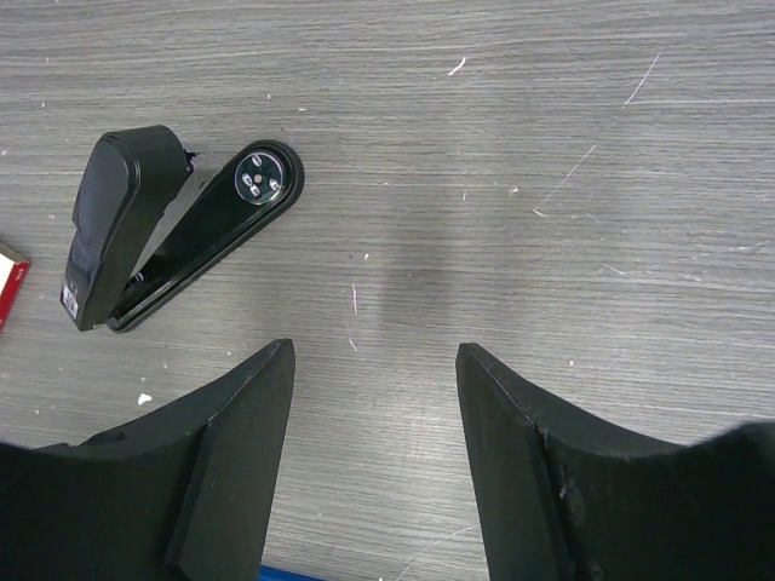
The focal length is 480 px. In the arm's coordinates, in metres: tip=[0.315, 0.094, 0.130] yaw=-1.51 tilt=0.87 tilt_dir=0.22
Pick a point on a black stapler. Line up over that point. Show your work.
Black stapler: at (126, 208)
Spot straight below the gripper: (416, 323)
Error right in the picture ≈ -0.104 m
Error up in the picture ≈ 0.051 m
Picture right, in the arm's axes = (cos(yaw), sin(yaw)) = (cos(-1.51), sin(-1.51)) = (0.061, -0.998)
Picture up, in the arm's axes = (-sin(yaw), cos(yaw)) = (0.998, 0.061)
Move = error right · picture right + error up · picture up = -0.104 · (0.061, -0.998) + 0.051 · (0.998, 0.061) = (0.045, 0.107) m
New position = tip + move = (0.315, 0.094) + (0.045, 0.107) = (0.360, 0.201) m
Length of the move = √(0.045² + 0.107²) = 0.116 m
Already lined up (within 0.02 m)? 0.116 ≥ 0.02, so no
